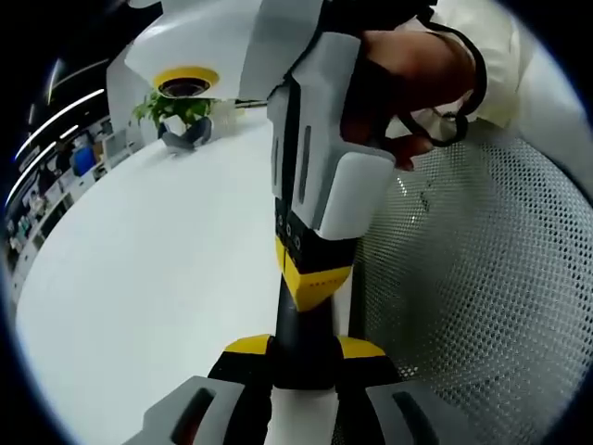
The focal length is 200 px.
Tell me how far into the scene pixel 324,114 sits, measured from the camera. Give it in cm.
around 4.2 cm
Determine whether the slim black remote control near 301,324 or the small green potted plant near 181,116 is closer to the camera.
the slim black remote control
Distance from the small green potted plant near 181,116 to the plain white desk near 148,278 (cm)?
around 57.6 cm
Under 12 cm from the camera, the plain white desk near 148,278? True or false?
false
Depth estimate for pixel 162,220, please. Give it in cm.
around 22.9 cm
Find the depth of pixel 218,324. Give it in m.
around 0.130 m
